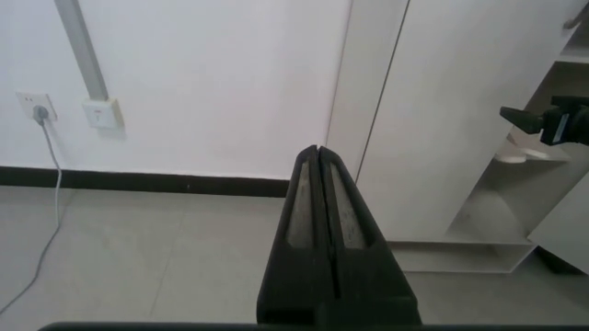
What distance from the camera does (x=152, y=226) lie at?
628mm

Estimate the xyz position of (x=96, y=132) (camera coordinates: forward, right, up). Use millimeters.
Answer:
(595, -389, 69)

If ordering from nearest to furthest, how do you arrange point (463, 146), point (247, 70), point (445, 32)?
point (445, 32)
point (463, 146)
point (247, 70)

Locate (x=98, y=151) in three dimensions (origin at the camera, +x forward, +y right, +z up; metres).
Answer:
(0.621, -0.403, 0.034)

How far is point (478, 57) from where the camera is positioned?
12.77 inches

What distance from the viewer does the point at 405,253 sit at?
0.615 metres

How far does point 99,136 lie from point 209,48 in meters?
0.295

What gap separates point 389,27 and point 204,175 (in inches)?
19.42

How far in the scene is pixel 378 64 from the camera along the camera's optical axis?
336 mm

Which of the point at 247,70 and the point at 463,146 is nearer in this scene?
the point at 463,146

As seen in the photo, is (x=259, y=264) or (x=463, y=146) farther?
(x=259, y=264)

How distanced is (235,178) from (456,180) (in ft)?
1.432

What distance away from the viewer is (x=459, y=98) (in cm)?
35.5

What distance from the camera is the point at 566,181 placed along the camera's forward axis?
49.7 cm

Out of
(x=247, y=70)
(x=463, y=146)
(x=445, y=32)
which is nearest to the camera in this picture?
(x=445, y=32)

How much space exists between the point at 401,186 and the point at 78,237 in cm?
61.7

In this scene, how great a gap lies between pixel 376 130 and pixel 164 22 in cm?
37.7

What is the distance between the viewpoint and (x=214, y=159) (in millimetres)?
647

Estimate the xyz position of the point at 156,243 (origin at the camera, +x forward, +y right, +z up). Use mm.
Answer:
(604, -273, -151)

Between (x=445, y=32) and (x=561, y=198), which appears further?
(x=561, y=198)

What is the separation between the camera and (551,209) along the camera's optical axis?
1.703 feet

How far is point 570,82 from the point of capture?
501 millimetres

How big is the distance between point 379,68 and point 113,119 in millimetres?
486
